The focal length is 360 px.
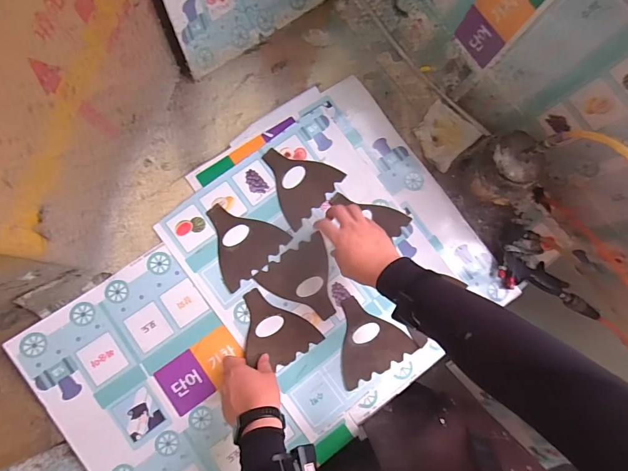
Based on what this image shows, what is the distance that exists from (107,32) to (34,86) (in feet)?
0.464

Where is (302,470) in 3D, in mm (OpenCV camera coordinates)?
(-15, 296, 454)

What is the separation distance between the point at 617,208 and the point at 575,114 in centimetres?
17.3

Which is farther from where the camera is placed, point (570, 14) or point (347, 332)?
point (347, 332)

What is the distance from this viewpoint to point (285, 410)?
1.990 ft

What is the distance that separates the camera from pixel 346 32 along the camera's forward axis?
0.716 m

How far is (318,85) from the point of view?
688mm

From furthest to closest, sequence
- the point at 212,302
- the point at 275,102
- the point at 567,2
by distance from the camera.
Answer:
the point at 275,102 → the point at 212,302 → the point at 567,2

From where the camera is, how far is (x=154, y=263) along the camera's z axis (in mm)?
616

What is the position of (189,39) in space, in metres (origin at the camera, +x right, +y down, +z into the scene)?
(-0.210, -0.332, 0.610)

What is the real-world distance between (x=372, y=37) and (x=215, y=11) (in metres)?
0.303

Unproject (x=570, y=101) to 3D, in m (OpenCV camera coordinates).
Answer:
(0.380, -0.199, 0.537)

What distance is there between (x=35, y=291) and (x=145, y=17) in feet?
1.502

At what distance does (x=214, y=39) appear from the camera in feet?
2.117

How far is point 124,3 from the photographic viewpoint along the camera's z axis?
49.4cm

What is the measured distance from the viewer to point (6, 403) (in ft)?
1.907

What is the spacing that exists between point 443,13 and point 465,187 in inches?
12.01

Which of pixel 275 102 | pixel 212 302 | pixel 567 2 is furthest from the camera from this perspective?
pixel 275 102

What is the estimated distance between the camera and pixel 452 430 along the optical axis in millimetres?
534

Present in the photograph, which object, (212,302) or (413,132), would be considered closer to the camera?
(212,302)

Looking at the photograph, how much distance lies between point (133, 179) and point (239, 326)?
30.9cm

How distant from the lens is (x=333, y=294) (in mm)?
636

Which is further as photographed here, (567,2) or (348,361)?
(348,361)
